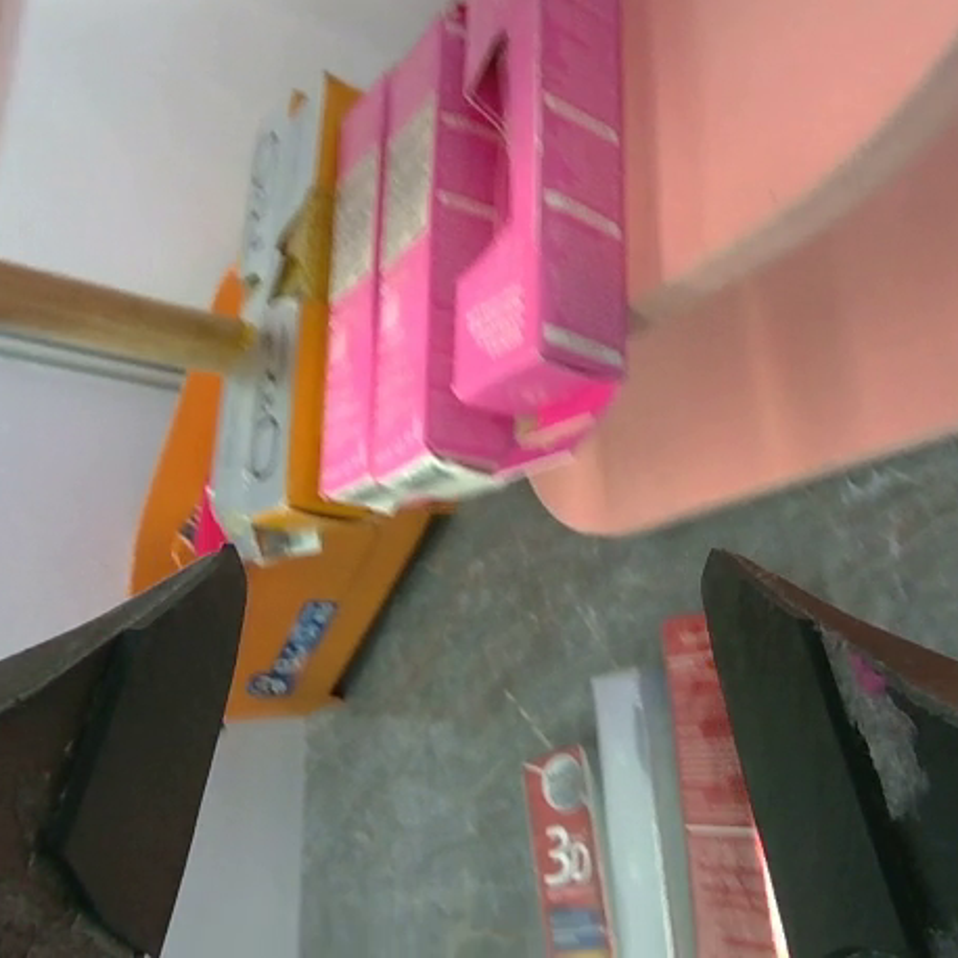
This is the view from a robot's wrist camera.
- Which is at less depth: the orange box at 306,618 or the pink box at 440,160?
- The pink box.
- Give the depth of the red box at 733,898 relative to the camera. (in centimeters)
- 33.4 cm.
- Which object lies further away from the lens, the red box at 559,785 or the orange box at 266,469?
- The red box.
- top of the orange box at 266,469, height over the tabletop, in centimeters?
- 23.7 cm.
